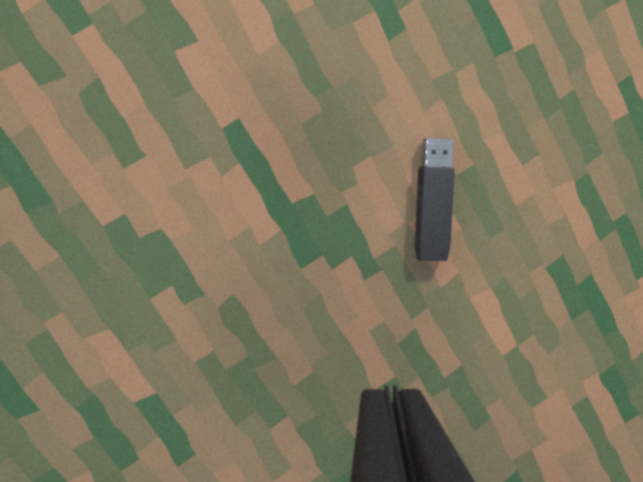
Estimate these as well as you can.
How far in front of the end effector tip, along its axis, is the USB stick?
The USB stick lies ahead of the gripper tips, along the gripper axis, by 15.7 cm.
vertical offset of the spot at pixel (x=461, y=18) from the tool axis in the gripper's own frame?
The TCP, moving up or down in the tool frame to center on the spot at pixel (x=461, y=18), needs to go 6.1 cm up.
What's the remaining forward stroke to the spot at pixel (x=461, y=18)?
Measured along the approach axis, the fingertips are short of the spot at pixel (x=461, y=18) by 18.4 cm.
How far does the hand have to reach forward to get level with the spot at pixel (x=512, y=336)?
Counting only the direction the gripper points, the spot at pixel (x=512, y=336) is ahead of the jaw tips by 16.0 cm.
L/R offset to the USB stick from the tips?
The side offset from the fingertips to the USB stick works out to 3.7 cm to the right.
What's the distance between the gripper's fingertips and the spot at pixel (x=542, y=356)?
Straight-line range from the fingertips to the spot at pixel (x=542, y=356): 20.7 cm.
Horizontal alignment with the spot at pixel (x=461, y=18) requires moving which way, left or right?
In the photo, the spot at pixel (x=461, y=18) is found to the right of the gripper.
